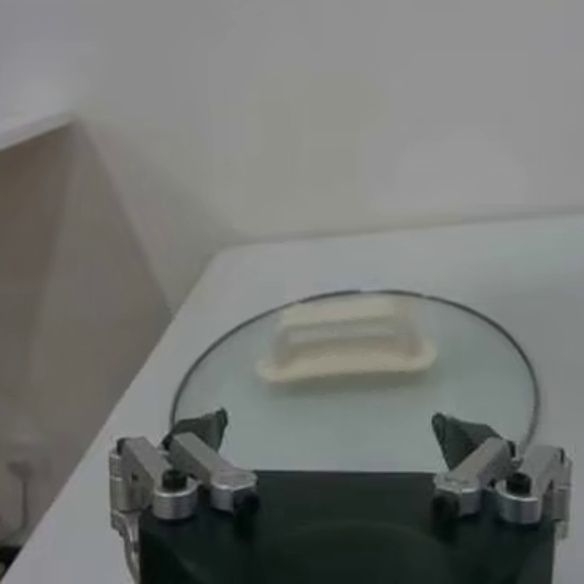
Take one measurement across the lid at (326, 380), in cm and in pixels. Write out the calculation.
Actual size: about 27.3 cm
Edge pixels: (183, 380), (535, 380)
Size in the image = 535 - 183 = 352 px
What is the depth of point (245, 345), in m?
0.465
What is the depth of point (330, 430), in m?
0.357
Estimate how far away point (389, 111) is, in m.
0.596
